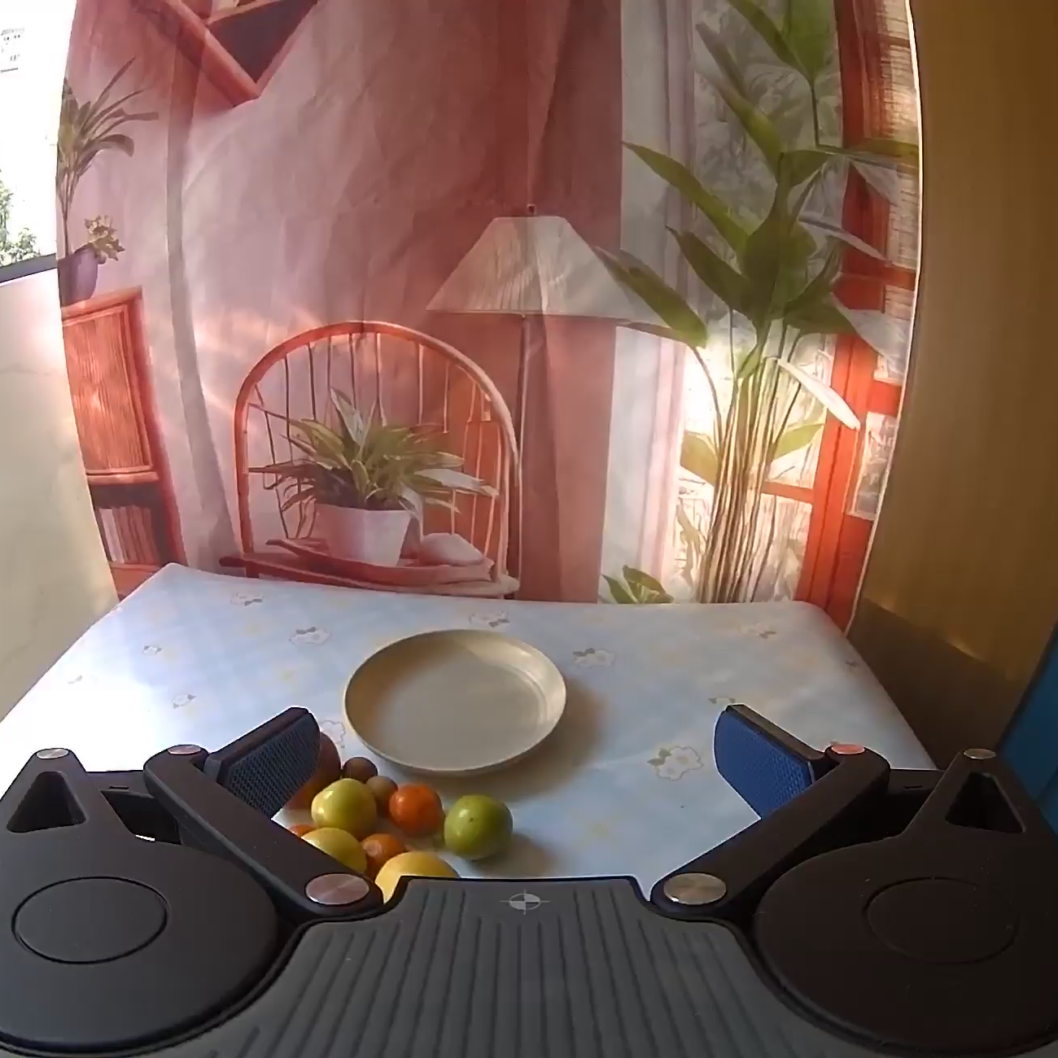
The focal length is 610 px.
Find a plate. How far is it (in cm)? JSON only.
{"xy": [461, 699], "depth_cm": 57.2}
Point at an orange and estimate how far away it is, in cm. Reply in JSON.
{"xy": [416, 806], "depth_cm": 41.8}
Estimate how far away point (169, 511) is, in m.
0.880
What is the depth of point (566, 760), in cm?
51.0
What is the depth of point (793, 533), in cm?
79.5
